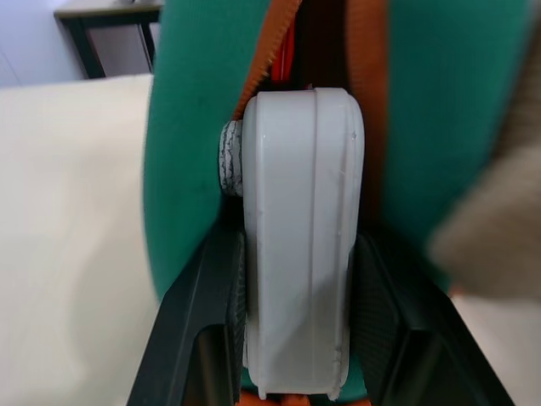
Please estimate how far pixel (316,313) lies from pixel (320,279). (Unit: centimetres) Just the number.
0.9

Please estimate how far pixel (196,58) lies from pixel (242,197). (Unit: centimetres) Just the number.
3.3

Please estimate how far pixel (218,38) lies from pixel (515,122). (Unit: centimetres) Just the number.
6.1

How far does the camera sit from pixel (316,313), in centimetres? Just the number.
7.7

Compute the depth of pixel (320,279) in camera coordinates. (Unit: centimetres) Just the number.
7.5

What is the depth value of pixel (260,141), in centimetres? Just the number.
7.3

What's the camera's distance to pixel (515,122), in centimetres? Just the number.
6.5

